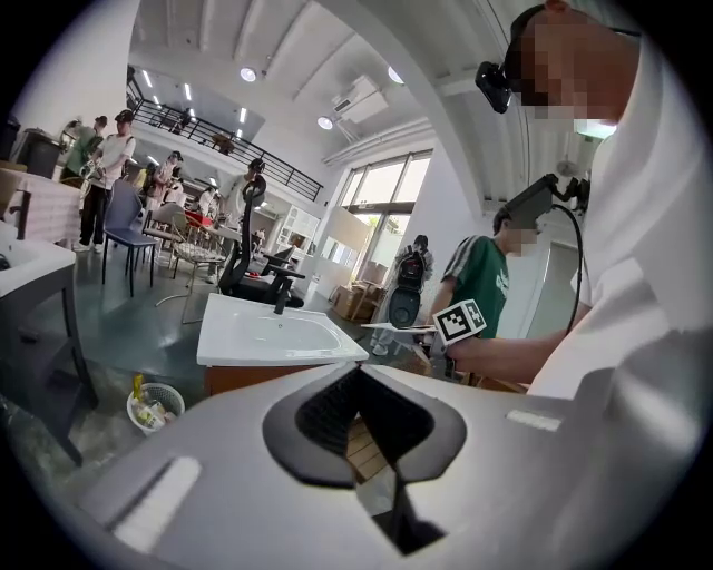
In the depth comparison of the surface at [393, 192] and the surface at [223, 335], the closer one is the surface at [223, 335].
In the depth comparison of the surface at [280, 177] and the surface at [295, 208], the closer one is the surface at [295, 208].
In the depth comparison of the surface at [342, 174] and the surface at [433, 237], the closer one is the surface at [433, 237].
